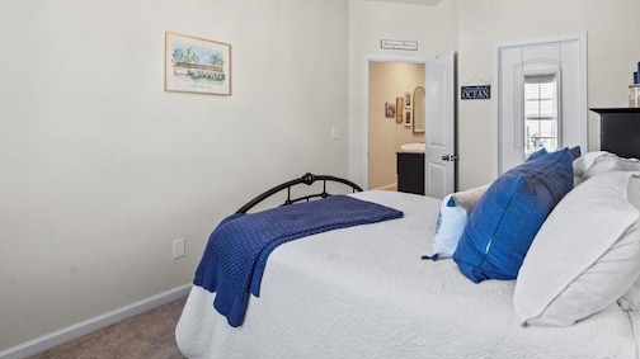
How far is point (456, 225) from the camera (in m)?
1.65
